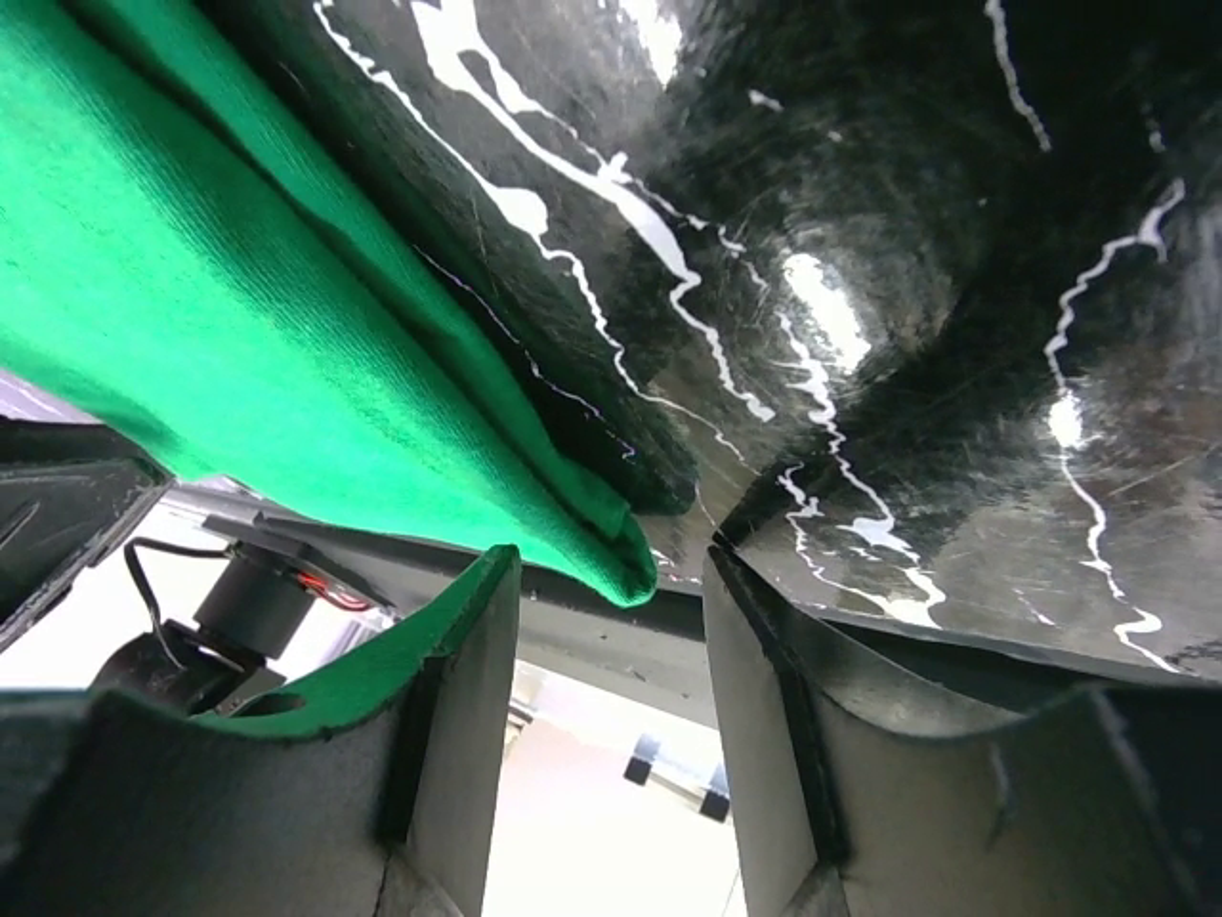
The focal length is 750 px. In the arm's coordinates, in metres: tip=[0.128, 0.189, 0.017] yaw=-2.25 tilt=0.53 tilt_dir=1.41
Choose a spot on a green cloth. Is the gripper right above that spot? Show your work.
Green cloth: pixel (146, 205)
Where the gripper would land: (634, 517)
Error right in the picture ~ -0.058 m
Error up in the picture ~ 0.077 m
Picture right, in the arm's axes = (cos(yaw), sin(yaw)) = (cos(-2.25), sin(-2.25)) = (-0.628, -0.778)
Picture up, in the arm's axes = (-sin(yaw), cos(yaw)) = (0.778, -0.628)
Move = error right * picture right + error up * picture up = -0.058 * (-0.628, -0.778) + 0.077 * (0.778, -0.628) = (0.096, -0.003) m
New position = tip + move = (0.128, 0.189) + (0.096, -0.003) = (0.224, 0.186) m
Length of the move = sqrt(0.096**2 + (-0.003)**2) = 0.096 m
Lined up (within 0.02 m)? 0.096 >= 0.02, so no
